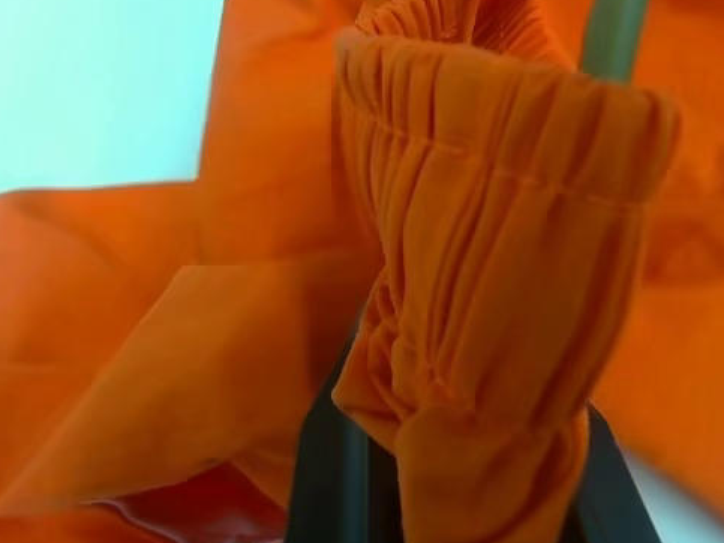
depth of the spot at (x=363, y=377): 0.063 meters
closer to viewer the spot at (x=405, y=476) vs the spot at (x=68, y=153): the spot at (x=405, y=476)
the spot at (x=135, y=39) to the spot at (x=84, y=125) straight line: 0.037 meters
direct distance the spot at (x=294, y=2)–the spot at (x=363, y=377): 0.103 meters
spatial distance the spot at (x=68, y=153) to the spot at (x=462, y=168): 0.167 meters
